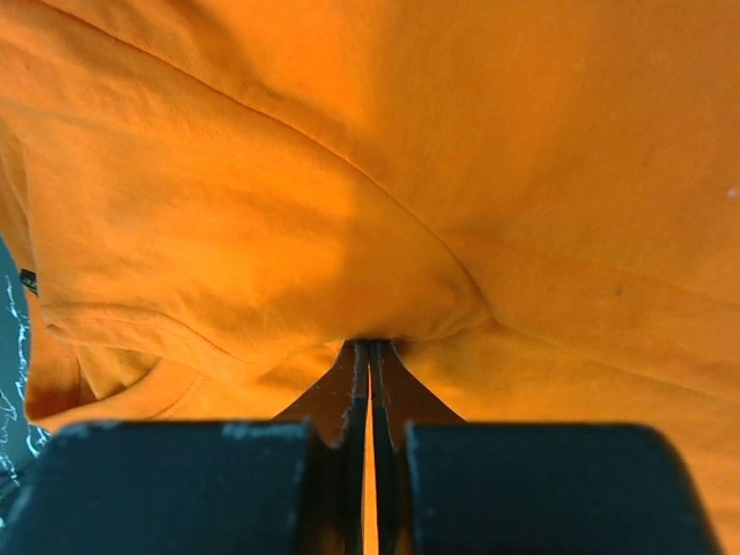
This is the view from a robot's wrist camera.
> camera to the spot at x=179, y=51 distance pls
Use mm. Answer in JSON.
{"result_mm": 121}
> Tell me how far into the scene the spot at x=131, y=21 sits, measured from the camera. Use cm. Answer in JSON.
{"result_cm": 11.8}
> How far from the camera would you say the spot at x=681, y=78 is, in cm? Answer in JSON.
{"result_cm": 9.2}
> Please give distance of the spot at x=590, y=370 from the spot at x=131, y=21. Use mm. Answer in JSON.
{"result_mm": 158}
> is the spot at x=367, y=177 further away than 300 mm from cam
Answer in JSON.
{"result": false}
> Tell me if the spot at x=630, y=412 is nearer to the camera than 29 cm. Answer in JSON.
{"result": true}
